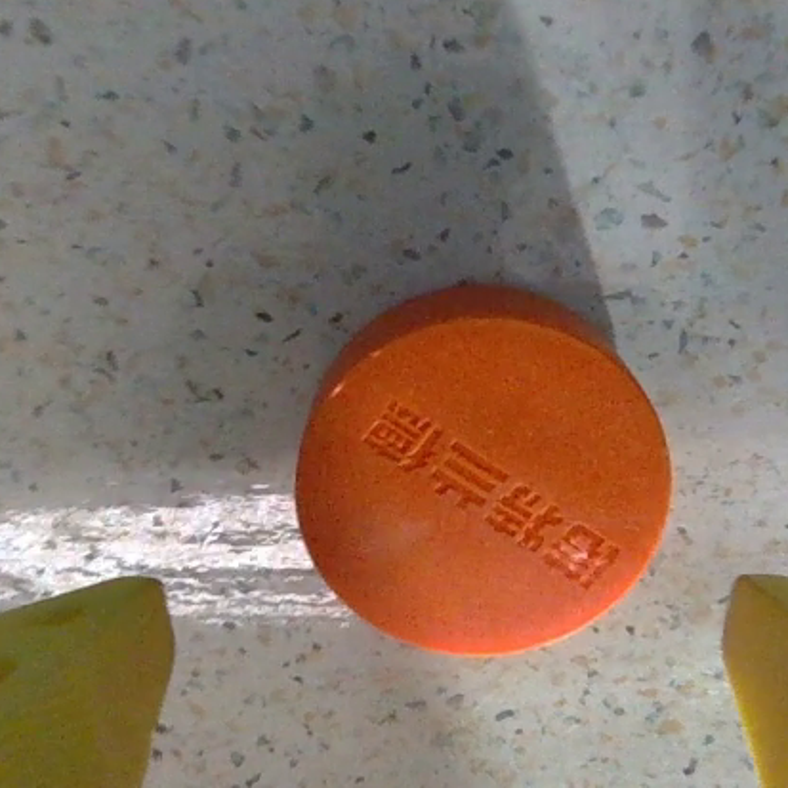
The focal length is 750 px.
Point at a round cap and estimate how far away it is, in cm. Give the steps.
Location: (485, 462)
Endpoints: (349, 605), (607, 347)
Span in pixels = sqrt((607 - 349)**2 + (605 - 347)**2) = 365 px
True span ~ 4.9 cm
Depth = focal length * true span / span in pixels = 750 * 4.9 / 365 = 10.1 cm
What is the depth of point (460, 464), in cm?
9.8
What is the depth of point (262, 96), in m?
0.102
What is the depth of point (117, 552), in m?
0.120
